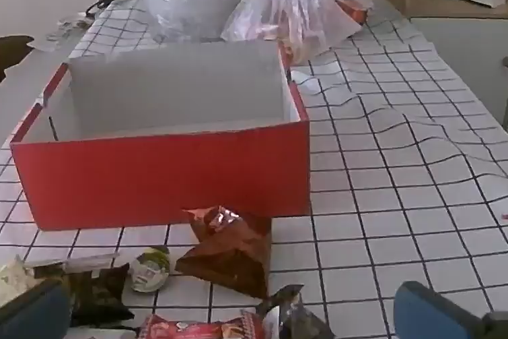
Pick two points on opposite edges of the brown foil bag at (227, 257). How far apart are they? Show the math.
Physical span ≈ 6.0 cm
Endpoints: (219, 284), (241, 216)
Apparent span = √((241 − 219)² + (284 − 216)²) = 71 px
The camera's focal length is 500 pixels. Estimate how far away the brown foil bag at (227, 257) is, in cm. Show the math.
Distance from the camera = focal length × physical span / apparent span = 500 × 6.0 / 71 = 42.3 cm
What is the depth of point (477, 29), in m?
0.971
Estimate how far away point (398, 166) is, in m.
0.553
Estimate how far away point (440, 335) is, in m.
0.100
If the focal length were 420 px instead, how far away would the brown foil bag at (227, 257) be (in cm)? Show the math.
Distance from the camera = focal length × physical span / apparent span = 420 × 6.0 / 71 = 35.5 cm
